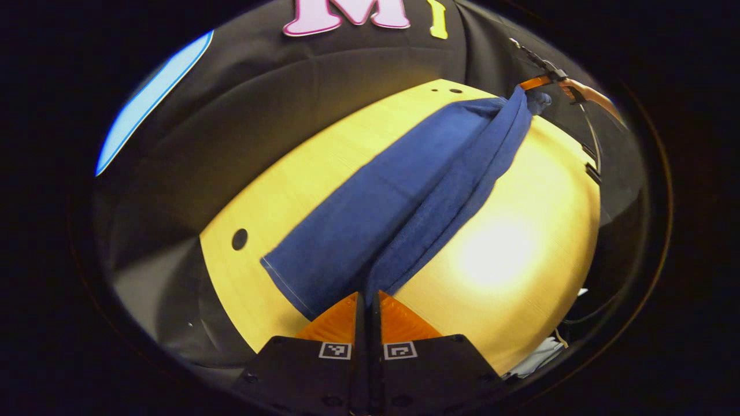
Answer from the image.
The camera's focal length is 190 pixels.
sensor-to-point x=338, y=320 distance (cm): 9.1
point x=311, y=271 depth from viewpoint (cm): 25.7
more remote of point x=459, y=143 and point x=283, y=296: point x=459, y=143
point x=293, y=161 z-depth (cm): 39.1
Euclidean point x=311, y=271–point x=443, y=227 (cm): 20.8
proximity winner point x=355, y=122 vs point x=443, y=227: point x=443, y=227
point x=338, y=320 to point x=355, y=122 straight line (cm): 48.8
